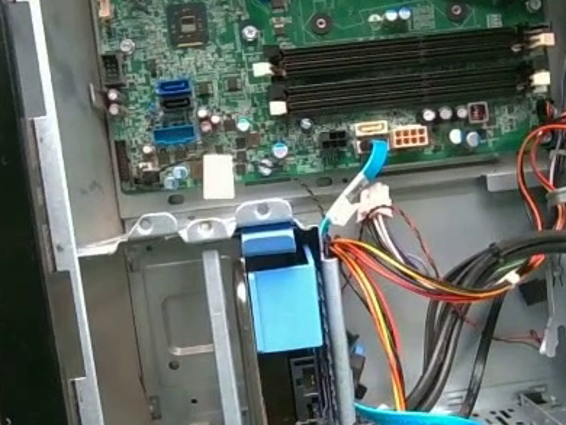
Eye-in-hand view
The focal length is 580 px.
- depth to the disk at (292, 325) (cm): 18.0
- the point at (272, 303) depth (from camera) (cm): 18.0
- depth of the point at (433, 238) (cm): 33.9
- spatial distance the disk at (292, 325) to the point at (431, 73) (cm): 19.2
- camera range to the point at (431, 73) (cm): 31.6
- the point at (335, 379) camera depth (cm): 19.0
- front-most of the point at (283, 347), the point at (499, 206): point at (283, 347)
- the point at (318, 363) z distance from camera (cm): 18.6
